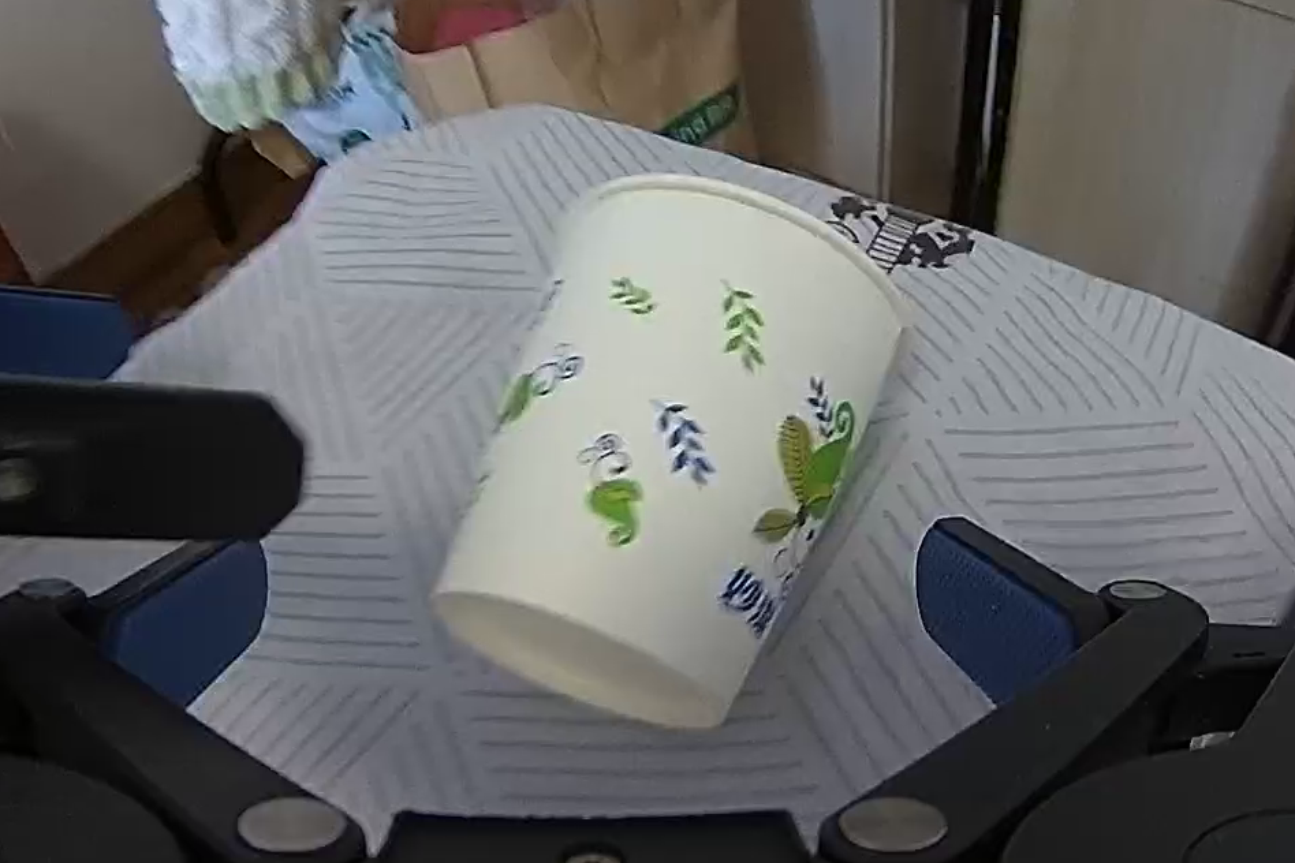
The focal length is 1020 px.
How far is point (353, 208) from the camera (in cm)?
29.0
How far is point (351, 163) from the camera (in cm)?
30.9
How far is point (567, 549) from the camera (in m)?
0.145
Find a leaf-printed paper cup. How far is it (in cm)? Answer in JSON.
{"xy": [709, 358], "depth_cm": 15.9}
